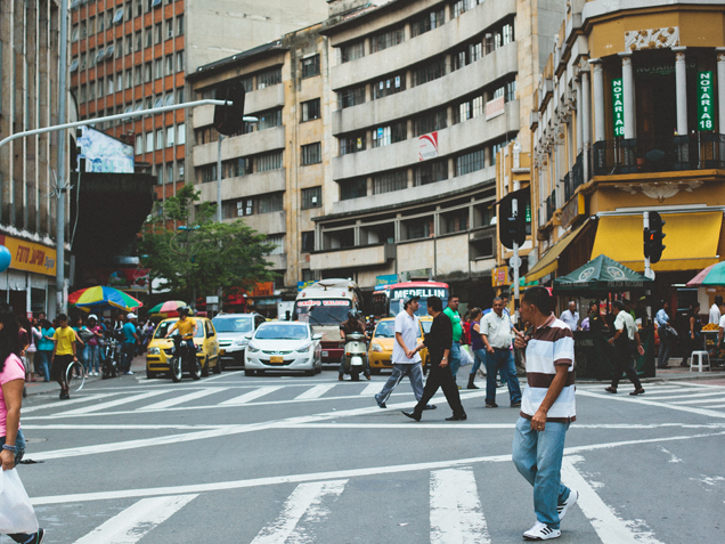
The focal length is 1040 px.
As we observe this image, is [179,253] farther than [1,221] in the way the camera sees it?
Yes

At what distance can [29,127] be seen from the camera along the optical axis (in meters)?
37.1

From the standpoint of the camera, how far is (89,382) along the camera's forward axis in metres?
28.2

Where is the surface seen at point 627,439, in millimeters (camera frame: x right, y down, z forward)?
(3185, 2014, 12589)

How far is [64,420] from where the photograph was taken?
16.3 metres

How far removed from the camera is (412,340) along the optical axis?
1589cm

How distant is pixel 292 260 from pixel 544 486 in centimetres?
7083

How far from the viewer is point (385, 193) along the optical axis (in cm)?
6853

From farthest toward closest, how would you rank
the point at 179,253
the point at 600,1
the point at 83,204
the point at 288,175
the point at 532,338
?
1. the point at 288,175
2. the point at 179,253
3. the point at 83,204
4. the point at 600,1
5. the point at 532,338

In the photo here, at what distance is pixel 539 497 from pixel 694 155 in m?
24.7

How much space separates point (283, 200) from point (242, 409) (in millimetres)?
61726

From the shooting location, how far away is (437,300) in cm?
1439

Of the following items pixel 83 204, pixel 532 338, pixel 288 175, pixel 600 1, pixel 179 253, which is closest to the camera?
pixel 532 338

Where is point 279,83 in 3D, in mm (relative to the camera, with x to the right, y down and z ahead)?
(-6206, -14121, 78118)

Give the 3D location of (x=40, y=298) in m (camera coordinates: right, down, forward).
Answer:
(-12.03, 0.98, 38.88)

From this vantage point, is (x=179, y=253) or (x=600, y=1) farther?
(x=179, y=253)

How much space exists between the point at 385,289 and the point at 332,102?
2999 cm

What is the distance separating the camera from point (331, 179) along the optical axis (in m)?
73.0

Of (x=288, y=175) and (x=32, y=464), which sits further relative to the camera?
(x=288, y=175)

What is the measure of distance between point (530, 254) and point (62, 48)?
25.9 meters

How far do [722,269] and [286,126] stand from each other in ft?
181

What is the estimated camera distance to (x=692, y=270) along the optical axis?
2949 cm

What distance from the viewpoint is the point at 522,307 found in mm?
7361
